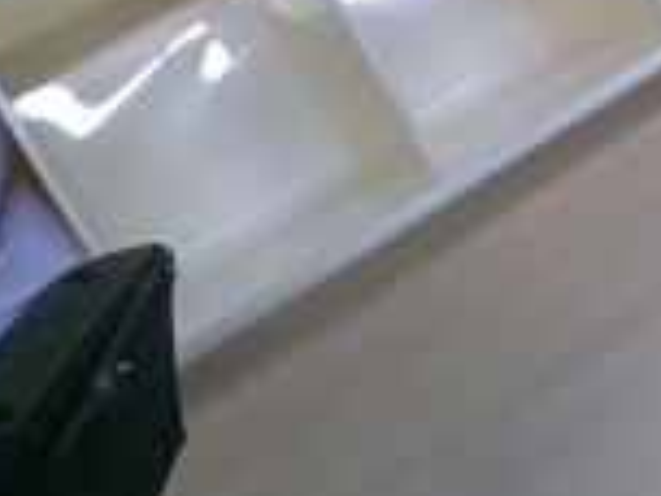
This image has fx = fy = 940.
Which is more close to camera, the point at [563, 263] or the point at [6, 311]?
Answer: the point at [6, 311]
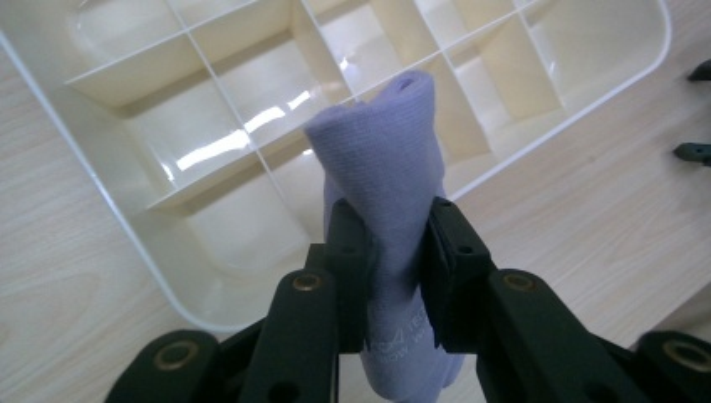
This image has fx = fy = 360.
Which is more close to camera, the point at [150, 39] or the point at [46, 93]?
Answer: the point at [46, 93]
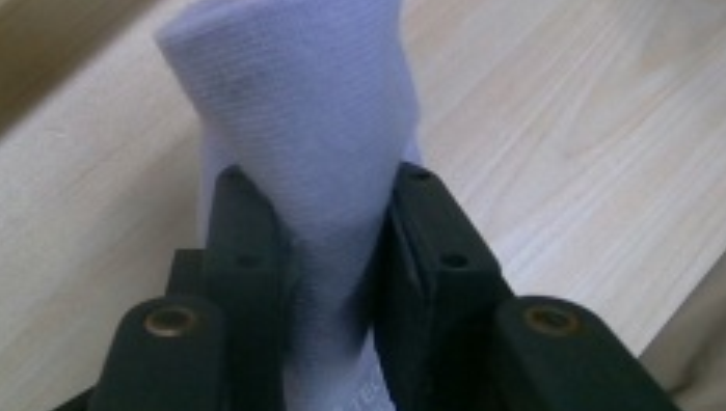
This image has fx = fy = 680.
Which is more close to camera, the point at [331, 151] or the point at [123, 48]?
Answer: the point at [331, 151]
